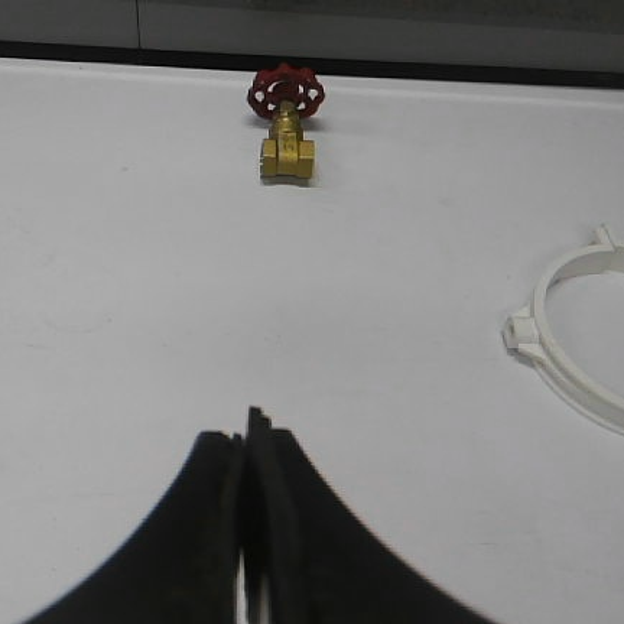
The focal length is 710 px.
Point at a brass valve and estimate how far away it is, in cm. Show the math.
Position in the image: (285, 94)
Endpoints: (283, 174), (287, 65)
Apparent size = sqrt((287 - 283)^2 + (174 - 65)^2) = 109 px
Actual size: about 7.3 cm
Distance from the camera = focal length * actual size / apparent size = 710 * 7.3 / 109 = 47.6 cm
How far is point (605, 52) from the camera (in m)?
0.540
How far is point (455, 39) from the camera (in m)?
0.533
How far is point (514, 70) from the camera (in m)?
0.555
